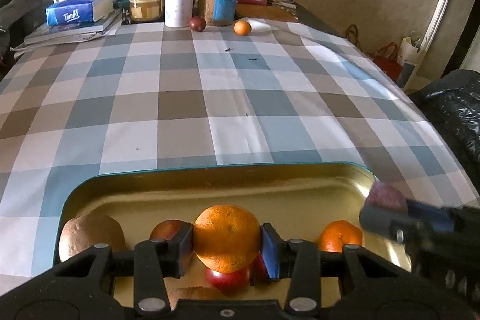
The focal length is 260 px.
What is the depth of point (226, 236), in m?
0.132
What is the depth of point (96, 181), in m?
0.209
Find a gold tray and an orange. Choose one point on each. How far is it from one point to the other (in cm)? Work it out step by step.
Gold tray: pixel (299, 198), depth ≈ 25.6 cm
Orange: pixel (227, 232), depth ≈ 13.2 cm
Offset in the image plane ≈ 7.4 cm
Depth offset = 25.6 - 13.2 = 12.4 cm
Distance = √(offset in the image plane² + depth offset²) = √(7.4² + 12.4²) = 14.4 cm
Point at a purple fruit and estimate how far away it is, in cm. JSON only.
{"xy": [385, 197], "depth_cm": 15.5}
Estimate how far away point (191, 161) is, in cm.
27.4
